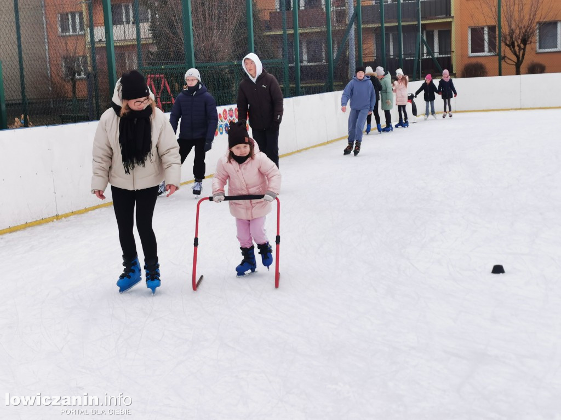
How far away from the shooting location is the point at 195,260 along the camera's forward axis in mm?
4910

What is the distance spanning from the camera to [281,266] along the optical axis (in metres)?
5.58

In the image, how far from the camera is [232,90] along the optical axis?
40.4 feet

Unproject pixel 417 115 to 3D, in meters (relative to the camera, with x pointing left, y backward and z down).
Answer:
(-4.07, -23.22, -2.80)

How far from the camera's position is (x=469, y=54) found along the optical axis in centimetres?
3297

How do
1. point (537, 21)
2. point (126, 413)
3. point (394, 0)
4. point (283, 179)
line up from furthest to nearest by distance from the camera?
point (537, 21) > point (394, 0) > point (283, 179) > point (126, 413)

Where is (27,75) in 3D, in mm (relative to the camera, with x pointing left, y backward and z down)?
(3006, -9312, -1599)

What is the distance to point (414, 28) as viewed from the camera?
2469 centimetres

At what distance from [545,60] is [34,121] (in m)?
27.1

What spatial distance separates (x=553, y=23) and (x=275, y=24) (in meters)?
20.2

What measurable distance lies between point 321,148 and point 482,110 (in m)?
10.9

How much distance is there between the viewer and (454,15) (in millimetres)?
33125

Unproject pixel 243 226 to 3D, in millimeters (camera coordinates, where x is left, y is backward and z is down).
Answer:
(244, -5160, 106)

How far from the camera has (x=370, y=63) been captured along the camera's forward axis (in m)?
21.0

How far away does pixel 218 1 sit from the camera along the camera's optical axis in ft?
48.8

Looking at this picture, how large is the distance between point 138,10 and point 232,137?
23.5 ft

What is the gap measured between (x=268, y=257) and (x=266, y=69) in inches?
353

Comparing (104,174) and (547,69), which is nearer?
(104,174)

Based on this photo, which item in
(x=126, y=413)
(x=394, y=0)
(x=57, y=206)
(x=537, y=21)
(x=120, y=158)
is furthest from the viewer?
(x=537, y=21)

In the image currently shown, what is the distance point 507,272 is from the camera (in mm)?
5109

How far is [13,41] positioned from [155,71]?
2170 mm

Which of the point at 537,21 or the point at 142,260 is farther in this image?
the point at 537,21

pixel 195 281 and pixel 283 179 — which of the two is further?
pixel 283 179
